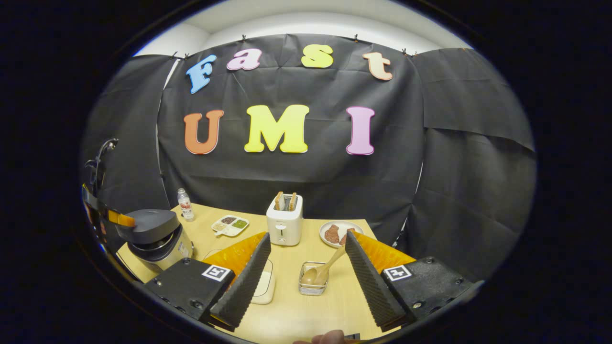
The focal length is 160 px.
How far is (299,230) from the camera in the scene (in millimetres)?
595

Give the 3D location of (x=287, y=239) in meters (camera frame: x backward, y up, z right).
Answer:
(-0.560, -0.285, -0.078)

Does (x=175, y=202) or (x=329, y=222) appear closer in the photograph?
(x=329, y=222)

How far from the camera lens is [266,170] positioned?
0.911 metres

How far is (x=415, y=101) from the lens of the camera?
2.552 feet

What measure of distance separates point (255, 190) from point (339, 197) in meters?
0.529

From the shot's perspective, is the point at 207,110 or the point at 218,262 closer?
the point at 218,262

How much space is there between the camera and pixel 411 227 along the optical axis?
0.873 metres

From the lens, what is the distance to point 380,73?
2.522 ft

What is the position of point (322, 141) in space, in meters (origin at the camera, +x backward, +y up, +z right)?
(-0.891, 0.225, 0.095)

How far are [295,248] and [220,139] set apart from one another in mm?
816

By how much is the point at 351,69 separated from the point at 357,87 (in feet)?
0.569

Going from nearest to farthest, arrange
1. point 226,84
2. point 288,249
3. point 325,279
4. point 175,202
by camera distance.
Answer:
point 325,279
point 288,249
point 226,84
point 175,202

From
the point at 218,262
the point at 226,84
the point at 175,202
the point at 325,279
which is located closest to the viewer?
the point at 218,262

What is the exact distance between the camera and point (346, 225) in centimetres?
72.8

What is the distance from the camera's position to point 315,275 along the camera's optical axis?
1.116ft

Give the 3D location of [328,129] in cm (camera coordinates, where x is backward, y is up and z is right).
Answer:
(-87.8, 30.6, 12.6)

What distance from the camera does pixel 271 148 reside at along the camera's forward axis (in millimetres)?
900

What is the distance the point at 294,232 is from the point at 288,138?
0.599m

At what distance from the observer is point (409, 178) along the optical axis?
0.900 m

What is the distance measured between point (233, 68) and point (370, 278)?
1193 millimetres

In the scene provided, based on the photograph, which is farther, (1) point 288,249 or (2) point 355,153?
(2) point 355,153

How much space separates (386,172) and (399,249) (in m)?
0.722
